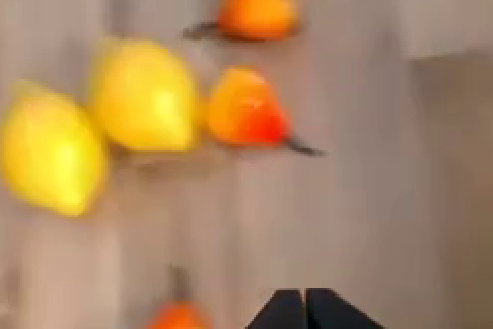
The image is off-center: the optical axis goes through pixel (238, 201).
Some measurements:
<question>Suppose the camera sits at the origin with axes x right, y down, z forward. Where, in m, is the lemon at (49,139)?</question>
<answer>(-0.078, -0.023, 0.253)</answer>
